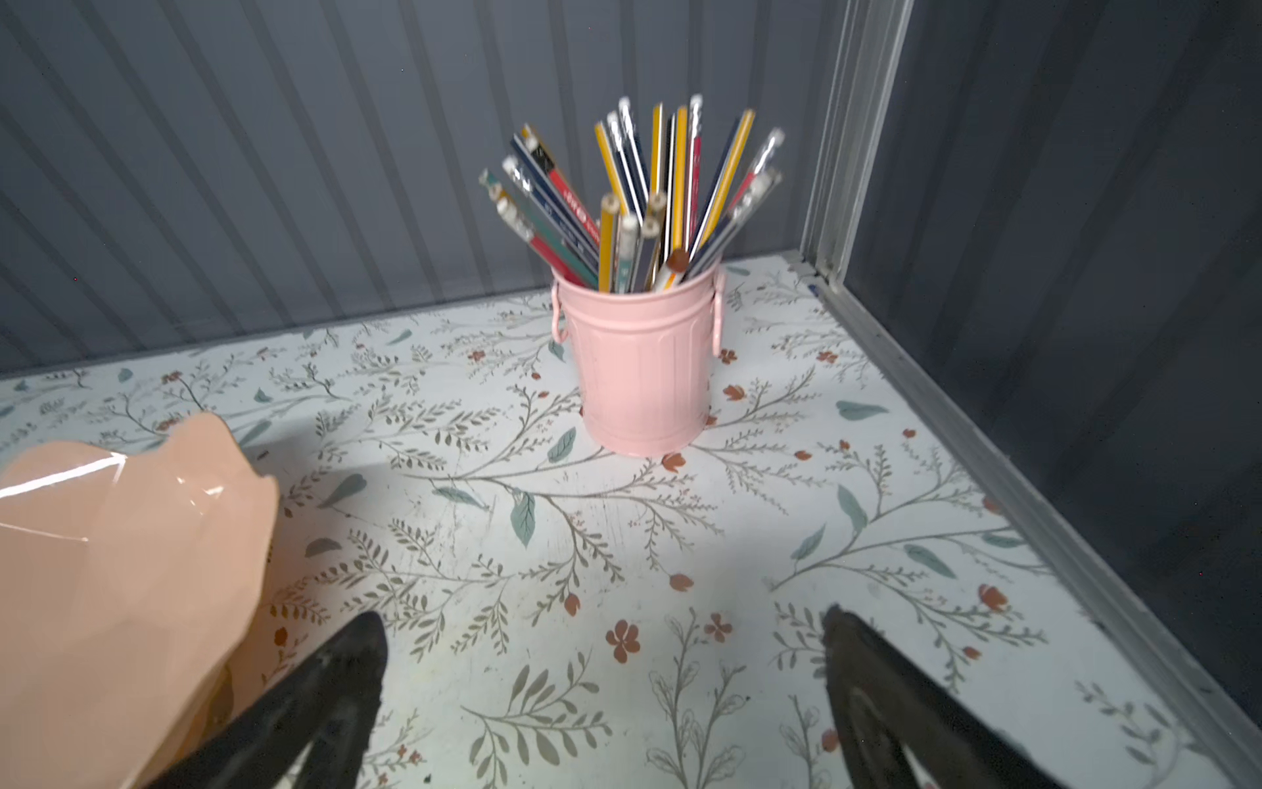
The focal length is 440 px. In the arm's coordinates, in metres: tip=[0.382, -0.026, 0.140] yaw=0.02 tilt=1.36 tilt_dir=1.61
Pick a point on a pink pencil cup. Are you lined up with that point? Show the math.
Pink pencil cup: pixel (643, 369)
Going straight down, the gripper lands at: (631, 787)
Error right in the image: about 0.017 m
Error up in the image: about 0.151 m
Image right, in the arm's axes = (cos(yaw), sin(yaw)) = (cos(0.02), sin(0.02)) = (1.000, 0.020)
Image up, in the arm's axes = (-sin(yaw), cos(yaw)) = (-0.020, 1.000)
Move = error right * image right + error up * image up = 0.017 * (1.000, 0.020) + 0.151 * (-0.020, 1.000) = (0.014, 0.151) m
Goal = tip + move = (0.382, -0.026) + (0.014, 0.151) = (0.396, 0.125) m
Distance to move = sqrt(0.014^2 + 0.151^2) = 0.152 m
Lined up (within 0.02 m)? 0.152 >= 0.02, so no
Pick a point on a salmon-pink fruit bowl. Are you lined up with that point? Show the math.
Salmon-pink fruit bowl: pixel (124, 545)
Going straight down, the gripper lands at: (631, 787)
Error right in the image: about -0.291 m
Error up in the image: about 0.106 m
Image right, in the arm's axes = (cos(yaw), sin(yaw)) = (cos(0.02), sin(0.02)) = (1.000, 0.020)
Image up, in the arm's axes = (-sin(yaw), cos(yaw)) = (-0.020, 1.000)
Move = error right * image right + error up * image up = -0.291 * (1.000, 0.020) + 0.106 * (-0.020, 1.000) = (-0.293, 0.100) m
Goal = tip + move = (0.382, -0.026) + (-0.293, 0.100) = (0.089, 0.074) m
Distance to move = sqrt((-0.293)^2 + 0.100^2) = 0.310 m
Lined up (within 0.02 m)? 0.310 >= 0.02, so no
